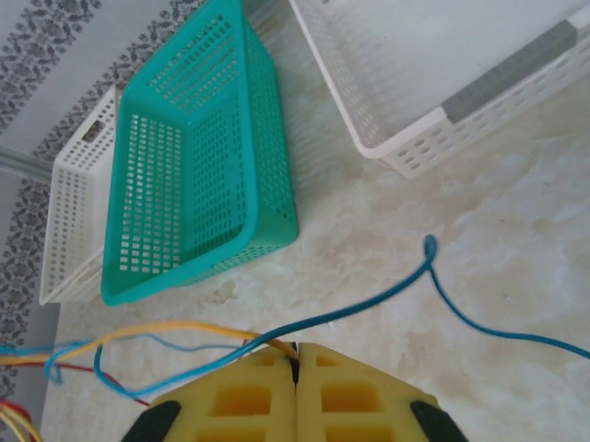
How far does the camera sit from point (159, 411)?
61 millimetres

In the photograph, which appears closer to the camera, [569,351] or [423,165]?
[569,351]

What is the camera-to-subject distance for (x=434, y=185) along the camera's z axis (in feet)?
1.05

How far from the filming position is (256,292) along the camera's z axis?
0.42 meters

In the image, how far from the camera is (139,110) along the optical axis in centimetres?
55.5

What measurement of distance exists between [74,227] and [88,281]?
7.58 inches

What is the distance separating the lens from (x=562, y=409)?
8.99 inches

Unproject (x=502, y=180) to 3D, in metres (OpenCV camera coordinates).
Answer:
(0.165, -0.035, 0.285)

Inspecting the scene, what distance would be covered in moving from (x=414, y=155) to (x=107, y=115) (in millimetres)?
640

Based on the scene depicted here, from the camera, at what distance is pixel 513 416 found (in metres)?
0.24

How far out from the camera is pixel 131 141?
20.83 inches

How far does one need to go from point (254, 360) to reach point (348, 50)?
0.42m

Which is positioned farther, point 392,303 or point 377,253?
point 377,253

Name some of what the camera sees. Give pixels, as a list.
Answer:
- blue cable [369, 305]
- yellow-orange cable [185, 325]

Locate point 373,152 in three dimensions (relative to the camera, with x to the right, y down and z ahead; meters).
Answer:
(0.058, -0.054, 0.269)

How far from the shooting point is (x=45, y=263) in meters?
0.65

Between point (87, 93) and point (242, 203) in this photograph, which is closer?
point (242, 203)

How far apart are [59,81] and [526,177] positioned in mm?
749
